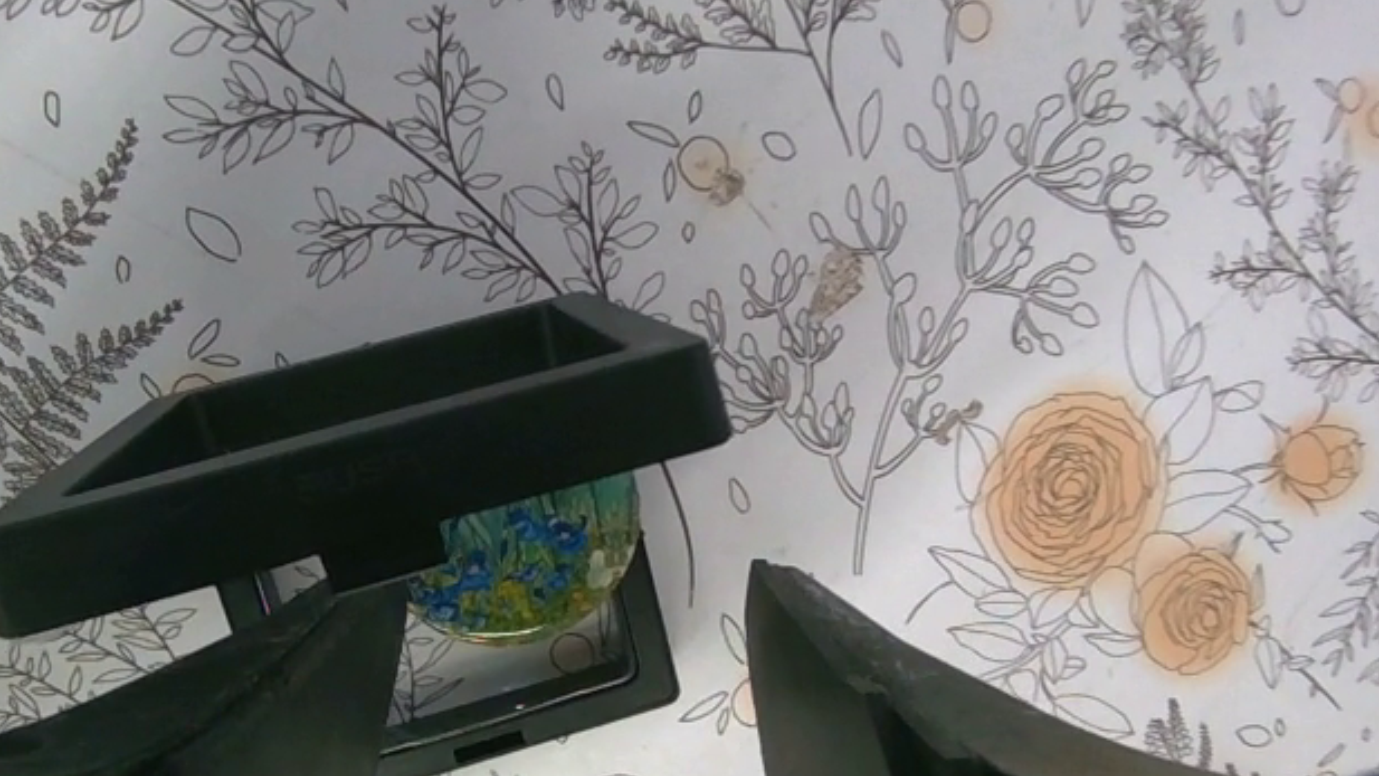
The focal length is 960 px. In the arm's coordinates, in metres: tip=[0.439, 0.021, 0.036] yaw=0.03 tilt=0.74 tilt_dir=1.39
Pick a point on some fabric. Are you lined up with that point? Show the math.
Fabric: pixel (1056, 186)
Going straight down, the gripper lands at: (561, 574)
Offset right in the picture ~ 0.094 m
Offset up in the picture ~ 0.065 m
Picture right, in the arm's axes = (cos(yaw), sin(yaw)) = (cos(0.03), sin(0.03)) = (1.000, 0.030)
Picture up, in the arm's axes = (-sin(yaw), cos(yaw)) = (-0.030, 1.000)
Move = offset right * picture right + offset up * picture up = 0.094 * (1.000, 0.030) + 0.065 * (-0.030, 1.000) = (0.092, 0.068) m
Target = tip + move = (0.439, 0.021) + (0.092, 0.068) = (0.531, 0.089) m
Distance to move = sqrt(0.092**2 + 0.068**2) = 0.114 m
Lined up (within 0.02 m)? 0.114 >= 0.02, so no
